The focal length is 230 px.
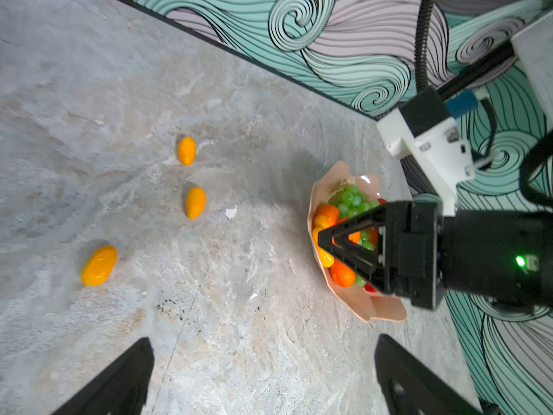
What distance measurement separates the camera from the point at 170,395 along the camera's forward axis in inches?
8.84

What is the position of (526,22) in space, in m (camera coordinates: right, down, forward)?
(0.536, -0.372, 0.537)

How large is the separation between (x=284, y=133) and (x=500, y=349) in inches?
26.28

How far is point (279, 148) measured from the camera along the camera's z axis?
1.422ft

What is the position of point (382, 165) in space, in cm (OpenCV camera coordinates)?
(27.8, -10.2, 63.1)

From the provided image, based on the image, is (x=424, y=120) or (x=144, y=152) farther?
(x=144, y=152)

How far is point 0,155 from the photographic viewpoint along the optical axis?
21.1 cm

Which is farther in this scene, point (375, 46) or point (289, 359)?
point (375, 46)

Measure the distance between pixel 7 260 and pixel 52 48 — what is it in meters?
0.238

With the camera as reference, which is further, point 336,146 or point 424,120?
point 336,146

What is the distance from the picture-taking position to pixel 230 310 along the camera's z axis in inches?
11.22

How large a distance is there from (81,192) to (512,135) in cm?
83.9

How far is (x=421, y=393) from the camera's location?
0.226 ft

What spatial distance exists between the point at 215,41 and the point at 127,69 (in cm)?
20.4

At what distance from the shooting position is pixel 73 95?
0.868 feet

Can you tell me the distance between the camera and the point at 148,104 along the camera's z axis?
1.034ft

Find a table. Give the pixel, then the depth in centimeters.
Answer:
[125,187], 26.4 centimeters

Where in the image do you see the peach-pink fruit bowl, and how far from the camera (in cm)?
(383, 313), 35.8 cm

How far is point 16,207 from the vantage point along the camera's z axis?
206 millimetres
